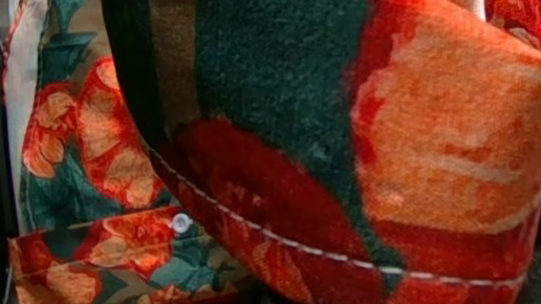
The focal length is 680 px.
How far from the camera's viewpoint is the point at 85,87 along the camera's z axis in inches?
19.44

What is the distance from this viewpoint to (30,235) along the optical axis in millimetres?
476

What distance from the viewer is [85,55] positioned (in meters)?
0.493

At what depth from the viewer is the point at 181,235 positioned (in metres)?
0.459

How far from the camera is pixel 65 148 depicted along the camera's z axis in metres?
0.499

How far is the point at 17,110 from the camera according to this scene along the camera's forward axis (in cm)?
52.3

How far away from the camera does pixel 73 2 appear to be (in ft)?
1.634

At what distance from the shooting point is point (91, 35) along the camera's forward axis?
1.612ft
